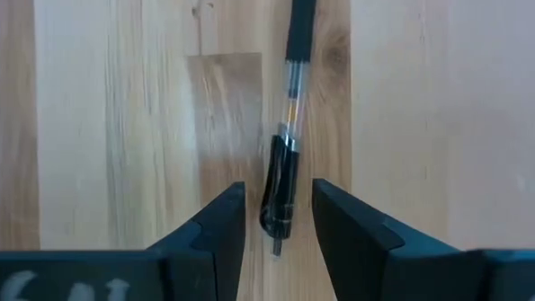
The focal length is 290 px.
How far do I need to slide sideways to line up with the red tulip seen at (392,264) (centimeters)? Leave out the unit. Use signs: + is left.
Not in this picture
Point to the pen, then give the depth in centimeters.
(285,146), 14.4 cm
